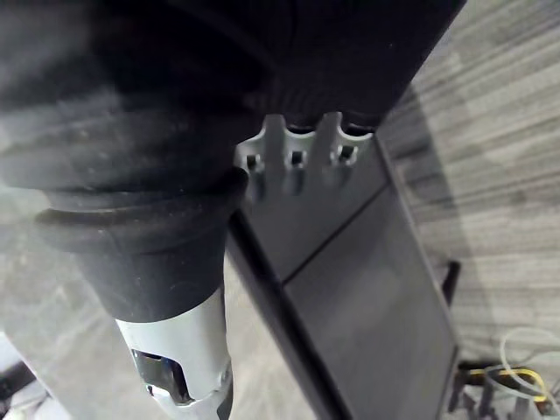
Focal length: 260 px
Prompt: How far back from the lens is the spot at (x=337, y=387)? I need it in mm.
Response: approximately 295 millimeters

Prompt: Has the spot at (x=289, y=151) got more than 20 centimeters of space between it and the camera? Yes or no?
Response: no

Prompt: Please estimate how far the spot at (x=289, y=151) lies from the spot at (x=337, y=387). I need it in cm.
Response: approximately 27.8 centimeters

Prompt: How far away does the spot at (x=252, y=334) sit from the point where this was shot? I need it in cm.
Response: approximately 23.9 centimeters

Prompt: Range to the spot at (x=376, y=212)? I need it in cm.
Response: approximately 40.2 centimeters

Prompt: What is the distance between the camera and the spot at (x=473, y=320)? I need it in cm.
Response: approximately 72.3 centimeters

